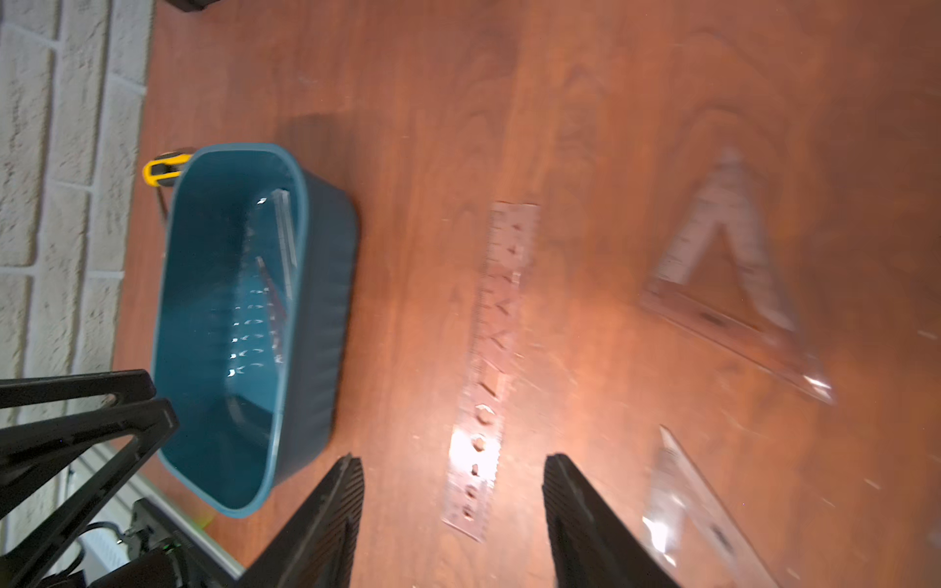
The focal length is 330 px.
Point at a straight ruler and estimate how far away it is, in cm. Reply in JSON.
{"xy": [475, 437], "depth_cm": 22.1}
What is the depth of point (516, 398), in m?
0.209
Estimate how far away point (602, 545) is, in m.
0.063
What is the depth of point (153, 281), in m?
0.397
